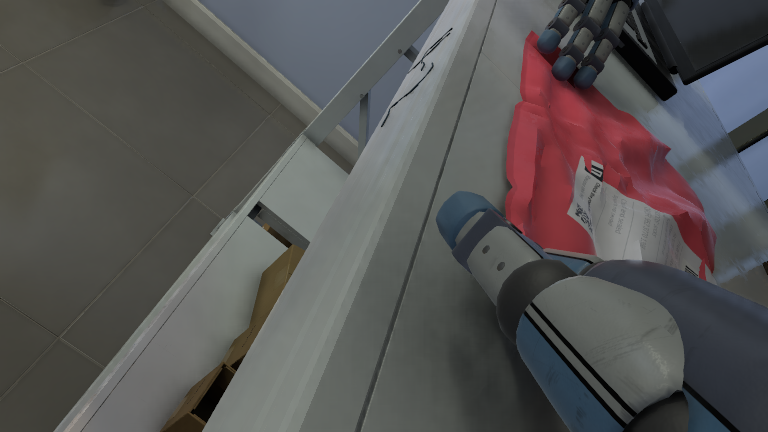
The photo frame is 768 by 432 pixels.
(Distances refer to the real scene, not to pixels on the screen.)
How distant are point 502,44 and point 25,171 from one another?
1.48m

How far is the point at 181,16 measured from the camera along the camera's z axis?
2211 mm

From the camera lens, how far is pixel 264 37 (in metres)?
2.19

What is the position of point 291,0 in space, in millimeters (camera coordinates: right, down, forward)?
(-342, -798, 2080)

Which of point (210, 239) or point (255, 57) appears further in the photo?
point (255, 57)

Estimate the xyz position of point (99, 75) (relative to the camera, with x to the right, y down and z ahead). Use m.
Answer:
(-0.903, -0.446, 1.783)

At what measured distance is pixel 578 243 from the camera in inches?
9.36

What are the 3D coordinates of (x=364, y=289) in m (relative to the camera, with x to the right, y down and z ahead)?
(-0.005, 0.019, 0.149)

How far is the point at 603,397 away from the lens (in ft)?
0.26

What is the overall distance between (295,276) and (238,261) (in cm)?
91.4

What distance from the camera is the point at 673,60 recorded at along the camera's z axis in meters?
0.66

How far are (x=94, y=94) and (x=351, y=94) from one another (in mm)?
902

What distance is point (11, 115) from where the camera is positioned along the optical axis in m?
1.51

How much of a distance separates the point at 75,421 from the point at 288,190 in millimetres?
659

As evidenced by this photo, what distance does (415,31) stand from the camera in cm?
122.3

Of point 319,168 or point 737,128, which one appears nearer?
point 737,128

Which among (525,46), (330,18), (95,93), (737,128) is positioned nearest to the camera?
(525,46)

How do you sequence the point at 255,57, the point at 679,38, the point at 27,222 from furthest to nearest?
the point at 255,57 > the point at 27,222 > the point at 679,38

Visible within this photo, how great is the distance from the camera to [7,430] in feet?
3.71

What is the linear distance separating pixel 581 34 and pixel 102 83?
1.75 meters

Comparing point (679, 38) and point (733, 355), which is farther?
point (679, 38)

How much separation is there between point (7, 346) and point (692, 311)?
56.73 inches

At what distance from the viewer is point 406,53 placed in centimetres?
128.0
